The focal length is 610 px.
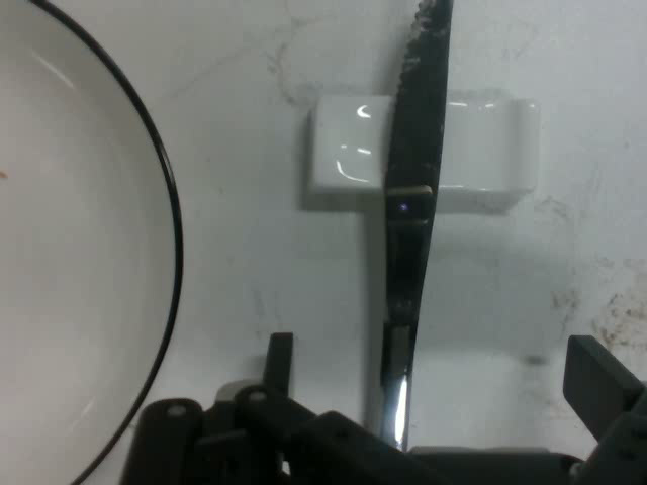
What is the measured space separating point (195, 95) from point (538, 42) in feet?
0.384

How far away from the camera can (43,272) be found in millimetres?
204

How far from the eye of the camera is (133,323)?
0.656 ft

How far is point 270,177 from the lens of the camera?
0.206m

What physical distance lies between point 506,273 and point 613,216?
0.040 meters

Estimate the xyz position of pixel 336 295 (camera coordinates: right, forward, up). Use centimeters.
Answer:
(0.4, 20.4, -1.8)

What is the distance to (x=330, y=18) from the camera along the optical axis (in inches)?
8.24

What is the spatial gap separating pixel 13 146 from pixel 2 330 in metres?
0.062

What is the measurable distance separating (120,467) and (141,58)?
0.448ft

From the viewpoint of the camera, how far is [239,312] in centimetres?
20.4

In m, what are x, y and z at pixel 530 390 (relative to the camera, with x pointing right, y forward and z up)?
(0.067, 0.201, -0.049)

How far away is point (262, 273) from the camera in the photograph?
204mm

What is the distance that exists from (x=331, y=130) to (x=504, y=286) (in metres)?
0.077

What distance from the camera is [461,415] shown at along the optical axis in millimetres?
201

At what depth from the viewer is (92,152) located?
20.4 centimetres

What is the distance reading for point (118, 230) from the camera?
0.666 ft

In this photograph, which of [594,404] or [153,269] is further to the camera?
[153,269]

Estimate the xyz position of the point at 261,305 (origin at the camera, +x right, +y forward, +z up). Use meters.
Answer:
(-0.021, 0.204, -0.021)

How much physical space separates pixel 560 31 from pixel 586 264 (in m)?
0.079

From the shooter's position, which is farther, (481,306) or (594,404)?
(481,306)

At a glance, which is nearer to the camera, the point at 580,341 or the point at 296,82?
the point at 580,341
